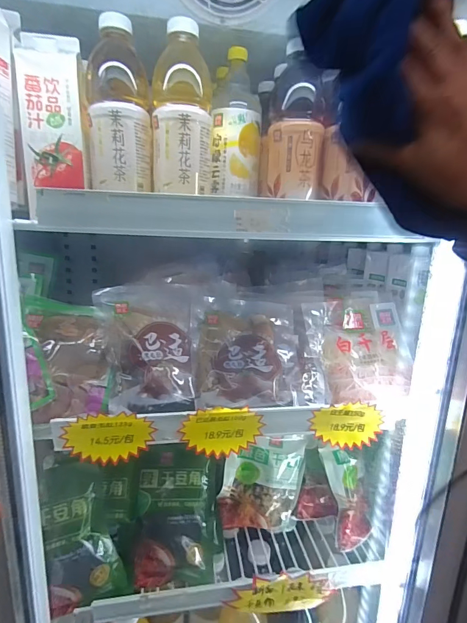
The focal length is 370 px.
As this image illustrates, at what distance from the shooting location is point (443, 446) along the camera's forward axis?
16.46 inches

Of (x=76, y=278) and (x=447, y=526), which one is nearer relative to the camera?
(x=447, y=526)

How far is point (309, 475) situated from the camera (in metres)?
0.651

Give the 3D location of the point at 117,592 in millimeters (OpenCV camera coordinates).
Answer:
(-152, 369, 481)

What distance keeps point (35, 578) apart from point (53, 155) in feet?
1.609

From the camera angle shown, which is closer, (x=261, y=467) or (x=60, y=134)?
(x=60, y=134)

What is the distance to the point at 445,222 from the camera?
0.287m

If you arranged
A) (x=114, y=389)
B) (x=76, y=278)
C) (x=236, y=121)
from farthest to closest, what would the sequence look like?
(x=76, y=278) → (x=236, y=121) → (x=114, y=389)

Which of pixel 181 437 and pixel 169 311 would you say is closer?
pixel 181 437

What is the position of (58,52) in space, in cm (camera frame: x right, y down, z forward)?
(-21.3, -31.7, 44.8)

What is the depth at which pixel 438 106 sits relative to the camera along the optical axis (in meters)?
0.254

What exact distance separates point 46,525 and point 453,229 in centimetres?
53.6

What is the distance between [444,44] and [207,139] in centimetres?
29.5

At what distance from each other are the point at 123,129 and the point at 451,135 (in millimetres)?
367

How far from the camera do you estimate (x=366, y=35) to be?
214mm

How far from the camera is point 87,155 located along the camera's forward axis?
482mm

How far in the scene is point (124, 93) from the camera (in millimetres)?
465

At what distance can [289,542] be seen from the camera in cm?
59.7

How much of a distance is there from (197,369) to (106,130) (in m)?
0.318

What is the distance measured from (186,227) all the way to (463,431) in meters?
0.359

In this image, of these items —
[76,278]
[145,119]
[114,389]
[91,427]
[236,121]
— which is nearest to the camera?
[91,427]

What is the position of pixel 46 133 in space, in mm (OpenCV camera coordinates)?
(-234, -222, 459)

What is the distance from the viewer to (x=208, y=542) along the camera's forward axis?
1.760ft
